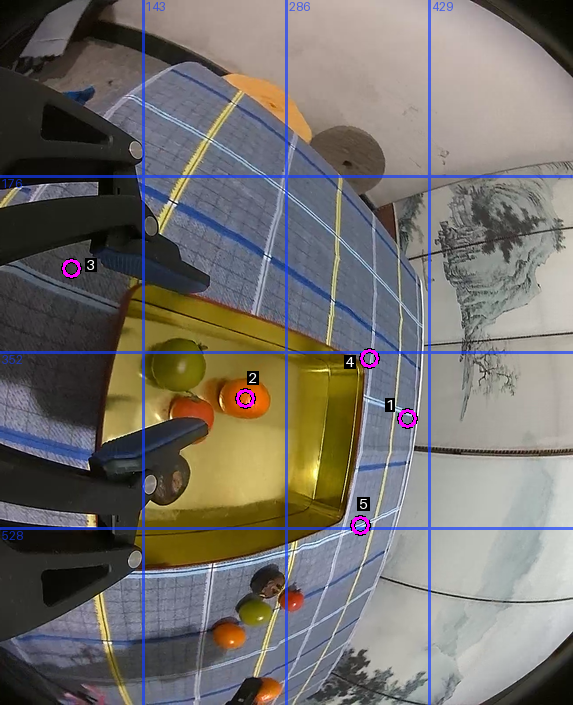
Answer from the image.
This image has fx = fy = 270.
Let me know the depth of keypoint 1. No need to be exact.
About 48 cm.
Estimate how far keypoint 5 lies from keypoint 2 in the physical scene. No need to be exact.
Just about 34 cm.
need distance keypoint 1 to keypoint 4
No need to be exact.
Best guess: 20 cm.
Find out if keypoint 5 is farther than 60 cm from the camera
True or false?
False
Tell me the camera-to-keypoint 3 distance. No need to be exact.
14 cm, roughly.
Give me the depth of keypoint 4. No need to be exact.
About 38 cm.
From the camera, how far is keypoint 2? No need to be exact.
Keypoint 2 sits about 19 cm away.
